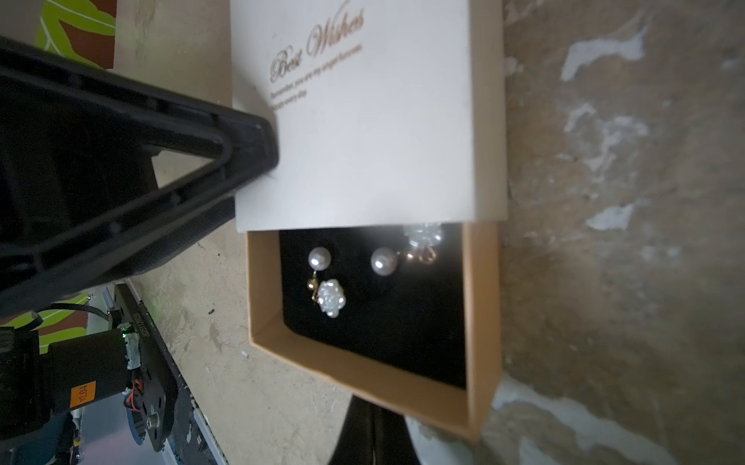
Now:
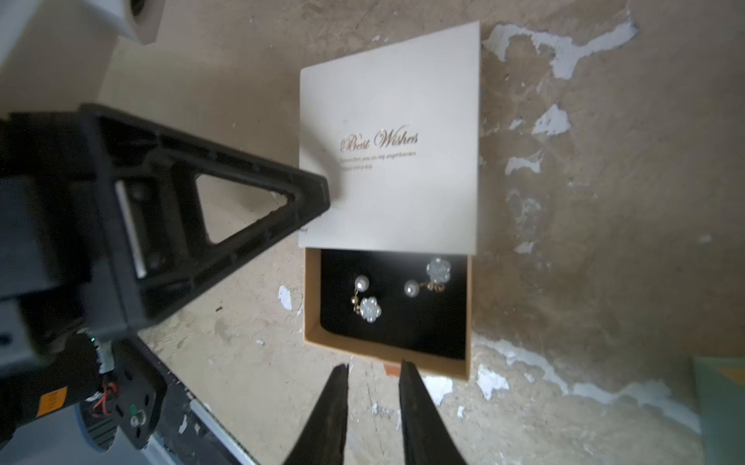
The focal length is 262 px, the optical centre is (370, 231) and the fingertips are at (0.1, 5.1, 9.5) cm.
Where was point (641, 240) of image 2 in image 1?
out of view
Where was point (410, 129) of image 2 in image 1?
[351, 7]
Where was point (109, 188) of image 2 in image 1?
out of view
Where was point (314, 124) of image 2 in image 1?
[243, 56]
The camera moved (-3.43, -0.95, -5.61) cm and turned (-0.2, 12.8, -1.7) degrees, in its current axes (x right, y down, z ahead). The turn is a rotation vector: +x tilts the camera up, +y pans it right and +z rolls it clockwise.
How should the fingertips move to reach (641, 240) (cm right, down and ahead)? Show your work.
In image 1: out of view, so can't triangulate
Depth by eye ≈ 11.6 cm
Right of the camera = (x - centre x) × depth / focal length = (641 - 370) × 11.6 / 262 = 12.0 cm
Down from the camera = (y - centre y) × depth / focal length = (240 - 231) × 11.6 / 262 = 0.4 cm
Offset = (right, down, depth) - fingertips = (12.0, 0.4, 11.6) - (0.1, 5.1, 9.5) = (11.9, -4.7, 2.1) cm
Would closing now pinch that exact spot? no
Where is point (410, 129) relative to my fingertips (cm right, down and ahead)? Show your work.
In image 1: (351, 7)
Lens distortion: small
With the camera's turn undone = (351, 7) rotated by (0.2, -12.8, 1.7) degrees = (297, -5)
Disparity in y = -5 - 129 = -134 px
Pixels from centre = -5 - 231 = -236 px
Depth = (focal length × move down - pixels from centre × move ahead) / disparity = (262 × (-0.95) - (-236) × (-5.61)) / (-134) = (-248.9 - 1323.96) / (-134) = -1572.86 / (-134) = 11.7 cm
Right of the camera ≈ 1.8 cm
Down from the camera ≈ -4.3 cm
Offset = (right, down, depth) - fingertips = (1.8, -4.3, 11.7) - (0.1, 5.1, 9.5) = (1.7, -9.4, 2.2) cm
Would closing now pinch that exact spot? no
